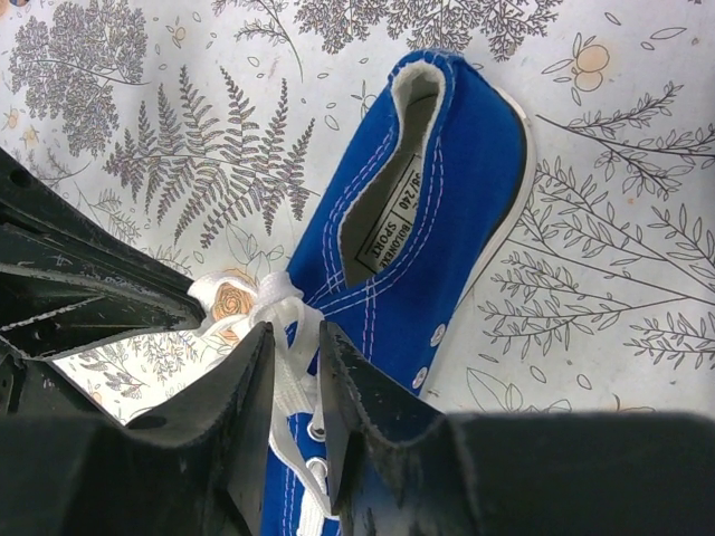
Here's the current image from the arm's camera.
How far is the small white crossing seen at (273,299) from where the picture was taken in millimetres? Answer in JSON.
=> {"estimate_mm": 159}
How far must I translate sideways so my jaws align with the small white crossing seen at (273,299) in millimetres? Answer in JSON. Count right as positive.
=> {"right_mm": -7}
